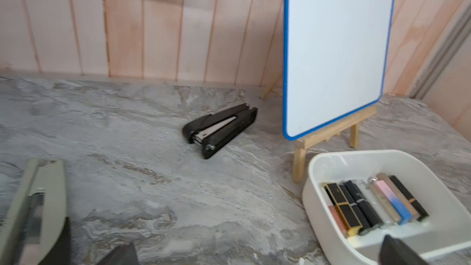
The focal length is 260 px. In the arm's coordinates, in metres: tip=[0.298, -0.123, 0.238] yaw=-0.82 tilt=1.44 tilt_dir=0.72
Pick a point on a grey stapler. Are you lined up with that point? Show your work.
Grey stapler: at (28, 229)
Where the gripper would land, going straight down: below the picture
Error right in the picture ≈ -0.193 m
Error up in the picture ≈ 0.101 m
Picture right, in the arm's axes = (cos(yaw), sin(yaw)) = (cos(-0.82), sin(-0.82)) = (0.682, -0.731)
Picture up, in the arm's axes = (-sin(yaw), cos(yaw)) = (0.731, 0.682)
Move = error right · picture right + error up · picture up = -0.193 · (0.682, -0.731) + 0.101 · (0.731, 0.682) = (-0.058, 0.210) m
Target = tip + move = (0.298, -0.123) + (-0.058, 0.210) = (0.240, 0.087) m
Distance to move = √((-0.058)² + 0.210²) = 0.218 m
Lined up (within 0.02 m)? 0.218 ≥ 0.02, so no
